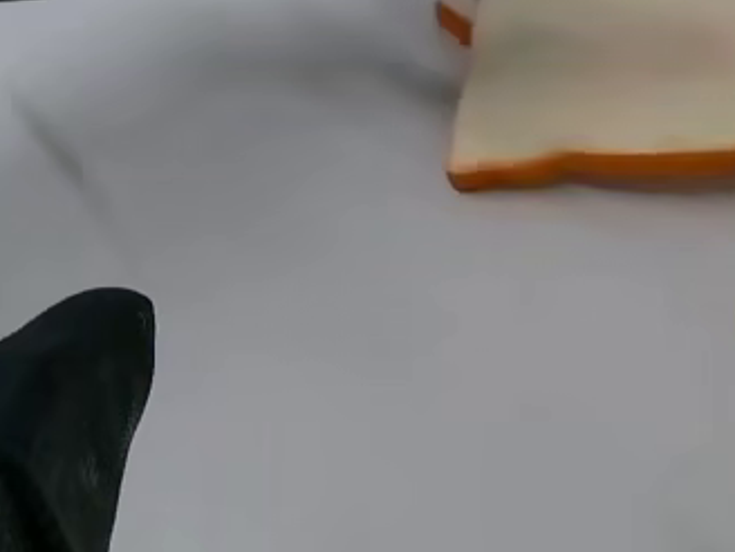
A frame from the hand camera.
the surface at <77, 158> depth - 35.3 centimeters.
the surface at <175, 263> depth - 30.3 centimeters.
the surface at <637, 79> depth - 31.9 centimeters.
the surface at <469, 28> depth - 35.6 centimeters.
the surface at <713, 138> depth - 29.3 centimeters.
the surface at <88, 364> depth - 8.1 centimeters.
